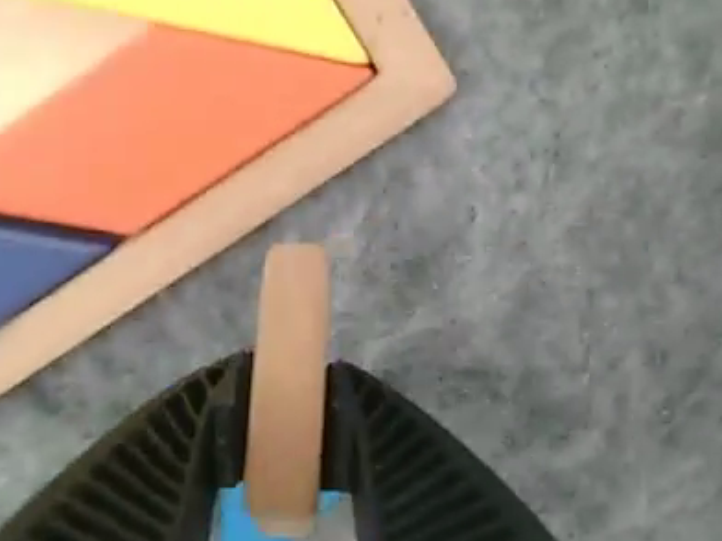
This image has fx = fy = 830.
Taking point (x=393, y=517) as the closer one, how much farther is point (x=279, y=133)?
1: 160 millimetres
2: 39 millimetres
3: 19 millimetres
4: 79 millimetres
Answer: 2
Taking point (x=89, y=78) as the closer one, how much farther is point (x=706, y=470)?
1: 58 millimetres
2: 28 millimetres
3: 255 millimetres
4: 122 millimetres
Answer: 1
Taking point (x=240, y=35) as the closer one, how much farther is point (x=540, y=350)?
1: 61 millimetres
2: 41 millimetres
Answer: 2
Looking at this photo, what's the depth of point (x=708, y=425)?
1: 87 millimetres
2: 181 millimetres
Answer: 2
